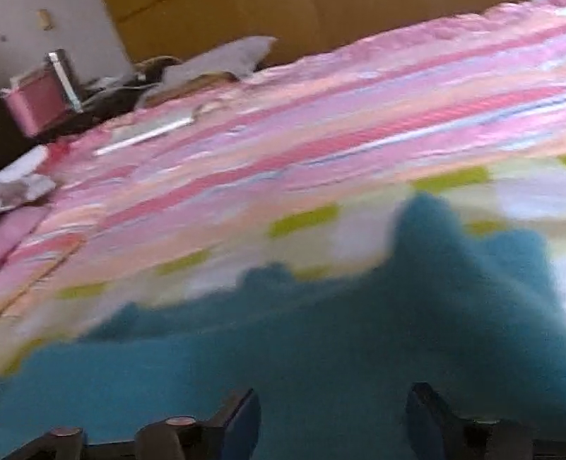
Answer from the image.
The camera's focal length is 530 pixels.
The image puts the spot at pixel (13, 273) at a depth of 65.4 cm.
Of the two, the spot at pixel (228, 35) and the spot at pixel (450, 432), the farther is the spot at pixel (228, 35).
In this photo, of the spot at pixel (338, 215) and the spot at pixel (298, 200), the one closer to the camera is the spot at pixel (338, 215).
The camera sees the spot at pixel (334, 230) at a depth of 36.0 cm.
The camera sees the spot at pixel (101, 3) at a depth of 206.5 cm.
